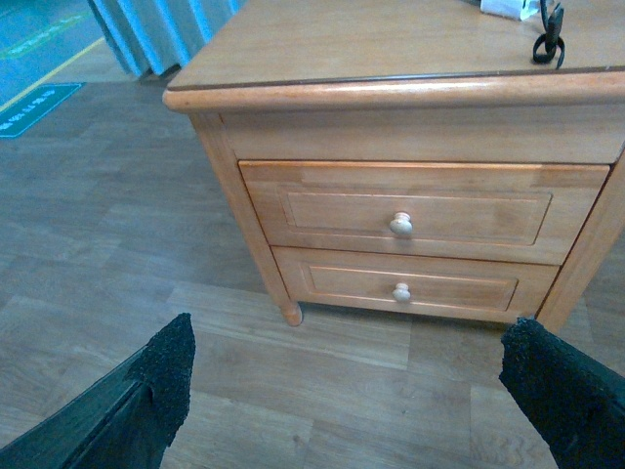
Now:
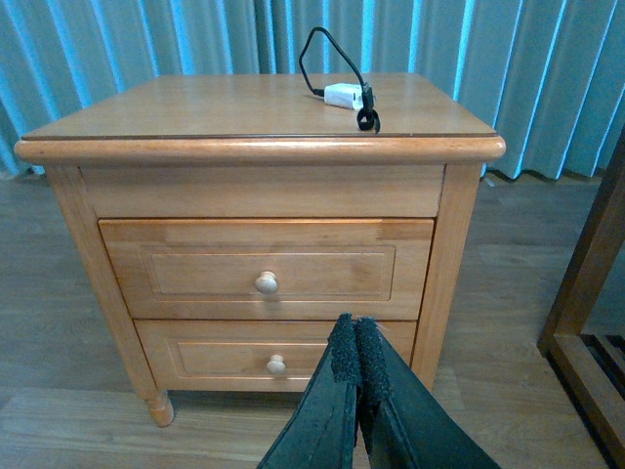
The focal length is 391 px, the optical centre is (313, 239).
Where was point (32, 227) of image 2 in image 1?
[162, 131]
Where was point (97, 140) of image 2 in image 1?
[235, 87]
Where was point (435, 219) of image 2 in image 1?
[612, 165]
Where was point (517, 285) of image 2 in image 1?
out of view
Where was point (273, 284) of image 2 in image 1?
[409, 227]
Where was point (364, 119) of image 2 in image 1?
[542, 48]
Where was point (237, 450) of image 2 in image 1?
[359, 354]
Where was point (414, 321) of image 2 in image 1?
[557, 266]
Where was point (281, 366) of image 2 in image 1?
[407, 295]
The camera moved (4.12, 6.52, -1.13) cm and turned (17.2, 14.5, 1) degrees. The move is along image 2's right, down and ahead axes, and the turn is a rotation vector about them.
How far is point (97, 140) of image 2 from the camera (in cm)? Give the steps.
In image 1: (235, 87)
Lens distortion: small
With the camera's turn undone = (235, 87) rotated by (-17.2, -14.5, -1) degrees = (131, 207)
Shift in y = 207 - 140 = 67 px
Pixels from centre = 207 - 239 = -32 px
Depth = (focal length * move down - pixels from centre * move ahead) / shift = (391 * 6.52 - (-32) * (-1.13)) / 67 = (2549.32 - 36.16) / 67 = 2513.16 / 67 = 37.5 cm
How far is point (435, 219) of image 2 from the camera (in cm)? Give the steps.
In image 1: (612, 165)
Lens distortion: small
With the camera's turn undone = (612, 165) rotated by (-17.2, -14.5, -1) degrees = (476, 282)
Shift in y = 282 - 219 = 63 px
Pixels from centre = 282 - 239 = 43 px
Depth = (focal length * move down - pixels from centre * move ahead) / shift = (391 * 6.52 - 43 * (-1.13)) / 63 = (2549.32 - (-48.59)) / 63 = 2597.91 / 63 = 41.2 cm
